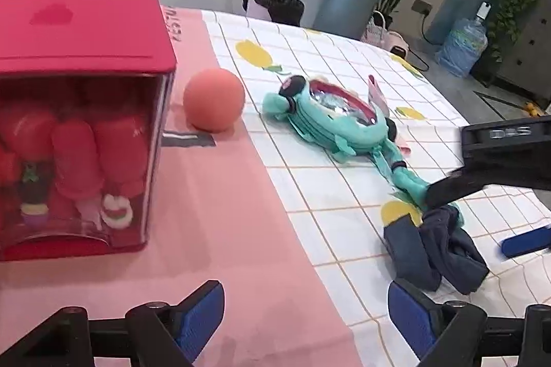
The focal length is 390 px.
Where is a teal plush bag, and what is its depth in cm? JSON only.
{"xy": [335, 120], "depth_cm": 34.3}
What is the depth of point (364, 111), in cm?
39.3
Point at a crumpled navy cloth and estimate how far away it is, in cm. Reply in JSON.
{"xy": [433, 251], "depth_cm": 26.3}
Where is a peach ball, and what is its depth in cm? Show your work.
Location: (213, 100)
Endpoints: (206, 132), (220, 68)
Size in the image = √((220 − 206)² + (132 − 68)²) = 66 px
Real size ≈ 5.4 cm
Depth = focal length × real size ÷ size in the image = 390 × 5.4 ÷ 66 = 31.9 cm
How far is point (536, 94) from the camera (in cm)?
303.4
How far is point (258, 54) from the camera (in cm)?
46.0
